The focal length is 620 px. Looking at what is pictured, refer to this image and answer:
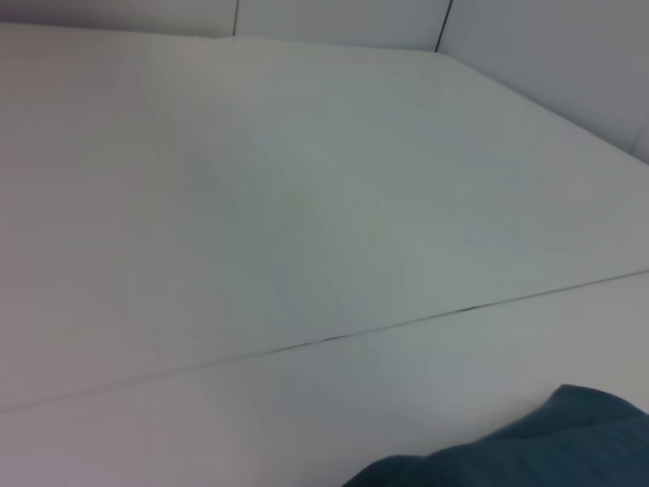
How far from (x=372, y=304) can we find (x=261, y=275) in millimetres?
75

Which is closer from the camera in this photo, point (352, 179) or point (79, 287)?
point (79, 287)

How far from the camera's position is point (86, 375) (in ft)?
0.98

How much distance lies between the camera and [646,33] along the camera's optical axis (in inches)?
30.69

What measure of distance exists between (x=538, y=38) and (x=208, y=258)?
71.2 centimetres

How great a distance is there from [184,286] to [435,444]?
0.17 meters

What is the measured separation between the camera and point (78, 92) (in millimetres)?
586

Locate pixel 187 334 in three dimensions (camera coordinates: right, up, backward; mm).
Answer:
(-72, -47, -339)

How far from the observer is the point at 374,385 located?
13.28 inches

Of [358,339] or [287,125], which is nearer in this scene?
[358,339]

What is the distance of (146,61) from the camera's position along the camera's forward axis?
27.62 inches

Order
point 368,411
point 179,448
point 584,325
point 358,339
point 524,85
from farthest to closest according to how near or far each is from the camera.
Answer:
1. point 524,85
2. point 584,325
3. point 358,339
4. point 368,411
5. point 179,448

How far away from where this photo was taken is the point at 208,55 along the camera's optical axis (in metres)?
0.77

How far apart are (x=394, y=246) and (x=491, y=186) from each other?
0.631ft

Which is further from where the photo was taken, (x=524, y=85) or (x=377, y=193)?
(x=524, y=85)

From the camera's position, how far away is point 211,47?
79.8 centimetres

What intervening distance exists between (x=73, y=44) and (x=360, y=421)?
0.58m

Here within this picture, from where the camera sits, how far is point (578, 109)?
87.4 centimetres

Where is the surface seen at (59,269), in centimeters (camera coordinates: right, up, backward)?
(-15.0, -1.3, -36.2)

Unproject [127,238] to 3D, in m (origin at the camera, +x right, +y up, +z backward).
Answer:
(-0.124, 0.006, -0.403)

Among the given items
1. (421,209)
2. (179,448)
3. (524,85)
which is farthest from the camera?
(524,85)

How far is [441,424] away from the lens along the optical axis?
1.063 ft

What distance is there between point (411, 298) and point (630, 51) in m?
0.59
